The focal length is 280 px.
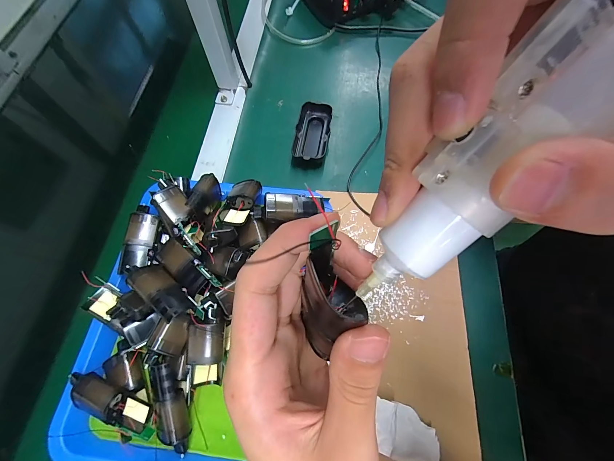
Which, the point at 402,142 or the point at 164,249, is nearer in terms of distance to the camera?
the point at 402,142

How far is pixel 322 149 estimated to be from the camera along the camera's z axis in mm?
444

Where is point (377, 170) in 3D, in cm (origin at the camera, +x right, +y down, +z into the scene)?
(11.0, -9.3, 43.3)

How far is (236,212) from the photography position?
34.4 cm

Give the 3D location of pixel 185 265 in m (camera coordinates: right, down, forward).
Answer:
(-0.137, 0.039, 0.314)

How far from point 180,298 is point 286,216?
0.496 feet

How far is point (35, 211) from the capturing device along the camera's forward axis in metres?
0.709

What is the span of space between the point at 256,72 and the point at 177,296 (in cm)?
44.3

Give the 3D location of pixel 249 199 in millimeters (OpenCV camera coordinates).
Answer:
(-71, -38, 345)

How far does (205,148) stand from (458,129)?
43.7 cm

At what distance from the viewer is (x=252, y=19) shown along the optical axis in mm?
630

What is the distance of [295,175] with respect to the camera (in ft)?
1.418

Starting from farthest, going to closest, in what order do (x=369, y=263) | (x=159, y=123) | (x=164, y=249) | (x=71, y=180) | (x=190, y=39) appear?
(x=71, y=180) > (x=159, y=123) > (x=190, y=39) > (x=164, y=249) > (x=369, y=263)

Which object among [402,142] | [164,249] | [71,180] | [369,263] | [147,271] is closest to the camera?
[402,142]

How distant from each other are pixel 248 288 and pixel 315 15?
0.675 meters

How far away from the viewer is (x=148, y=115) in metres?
0.554

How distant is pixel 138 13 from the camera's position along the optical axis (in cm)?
40.4

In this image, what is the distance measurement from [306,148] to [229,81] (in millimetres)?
190

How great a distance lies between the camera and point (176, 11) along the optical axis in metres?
0.392

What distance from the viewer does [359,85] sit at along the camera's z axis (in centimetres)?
50.1

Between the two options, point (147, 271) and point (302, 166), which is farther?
point (302, 166)

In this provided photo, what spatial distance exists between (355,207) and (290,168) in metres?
0.120
